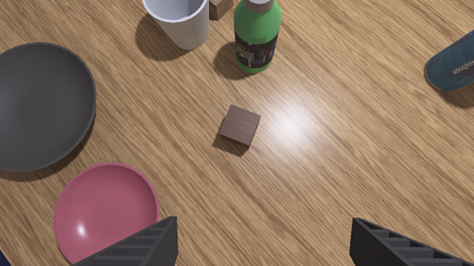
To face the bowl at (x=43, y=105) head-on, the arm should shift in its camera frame up.
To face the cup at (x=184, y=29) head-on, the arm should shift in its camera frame up.
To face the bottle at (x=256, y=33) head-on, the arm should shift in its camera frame up.
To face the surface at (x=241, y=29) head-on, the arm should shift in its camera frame up.
